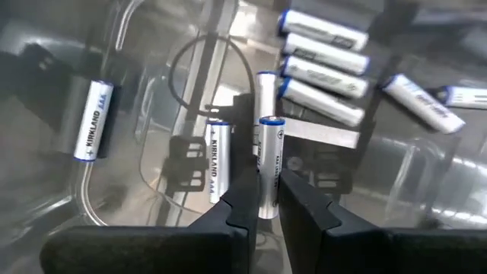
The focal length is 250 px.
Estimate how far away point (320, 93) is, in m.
0.122
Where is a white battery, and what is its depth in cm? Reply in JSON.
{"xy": [100, 91], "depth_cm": 12.3}
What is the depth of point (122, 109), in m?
0.133
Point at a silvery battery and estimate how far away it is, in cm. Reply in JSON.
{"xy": [271, 136], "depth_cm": 9.6}
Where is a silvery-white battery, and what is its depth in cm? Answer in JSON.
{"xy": [403, 90], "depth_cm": 12.2}
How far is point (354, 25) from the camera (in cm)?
12.5
